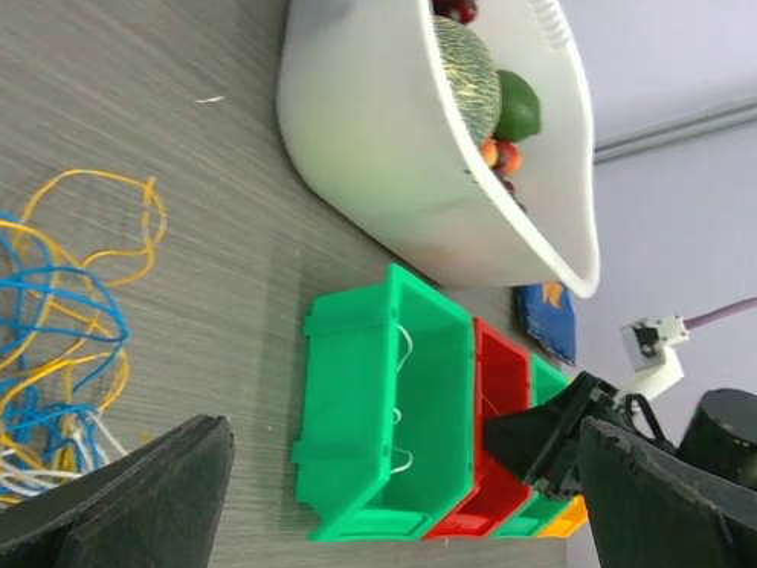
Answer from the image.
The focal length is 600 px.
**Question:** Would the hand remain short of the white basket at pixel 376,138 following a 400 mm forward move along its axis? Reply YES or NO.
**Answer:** NO.

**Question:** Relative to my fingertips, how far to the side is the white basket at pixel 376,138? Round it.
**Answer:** Probably 0.02 m to the left.

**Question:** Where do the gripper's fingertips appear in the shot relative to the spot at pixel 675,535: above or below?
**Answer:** The gripper's fingertips appear above the spot at pixel 675,535 in the shot.

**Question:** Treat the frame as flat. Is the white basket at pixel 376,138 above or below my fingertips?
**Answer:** In the frame, the white basket at pixel 376,138 is above the fingertips.

